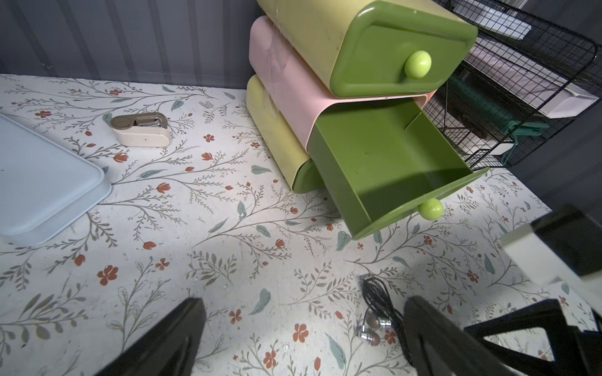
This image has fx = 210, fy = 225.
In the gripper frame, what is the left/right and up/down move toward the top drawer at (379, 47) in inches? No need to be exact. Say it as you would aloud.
right by three inches, up by four inches
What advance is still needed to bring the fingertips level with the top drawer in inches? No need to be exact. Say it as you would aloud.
six inches
